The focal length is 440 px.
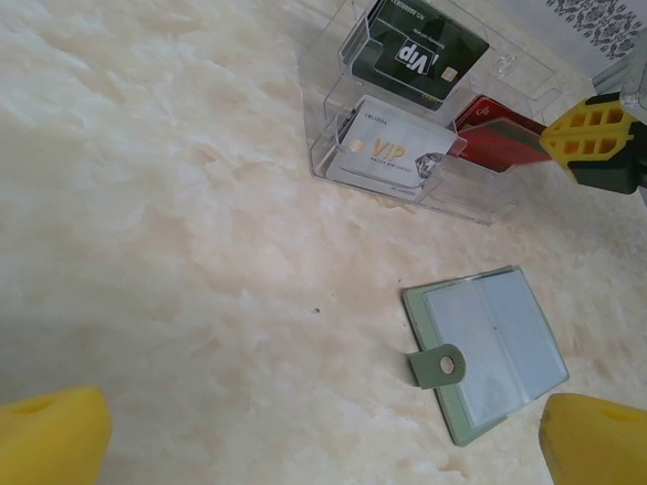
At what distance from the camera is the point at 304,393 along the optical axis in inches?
8.88

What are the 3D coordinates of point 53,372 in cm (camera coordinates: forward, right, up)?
(16.8, -10.6, -5.1)

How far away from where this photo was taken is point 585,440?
79 millimetres

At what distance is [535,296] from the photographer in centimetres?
39.6

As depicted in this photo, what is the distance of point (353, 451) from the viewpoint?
228 millimetres

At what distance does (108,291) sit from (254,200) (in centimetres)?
9.9

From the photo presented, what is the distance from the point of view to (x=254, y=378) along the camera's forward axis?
0.214 meters

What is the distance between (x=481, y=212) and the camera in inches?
15.72

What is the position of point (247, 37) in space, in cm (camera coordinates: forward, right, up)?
(31.5, -5.5, 14.8)

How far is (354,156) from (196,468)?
0.677ft

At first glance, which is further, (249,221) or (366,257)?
(366,257)

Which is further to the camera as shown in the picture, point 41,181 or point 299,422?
point 299,422

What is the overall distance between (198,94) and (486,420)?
27.9 centimetres

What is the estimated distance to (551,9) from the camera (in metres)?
0.726

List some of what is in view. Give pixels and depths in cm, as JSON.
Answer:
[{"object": "card holder", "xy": [490, 348], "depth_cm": 31.4}]

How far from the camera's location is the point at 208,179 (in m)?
0.246

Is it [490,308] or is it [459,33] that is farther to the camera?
[490,308]

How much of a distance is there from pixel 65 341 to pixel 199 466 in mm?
77
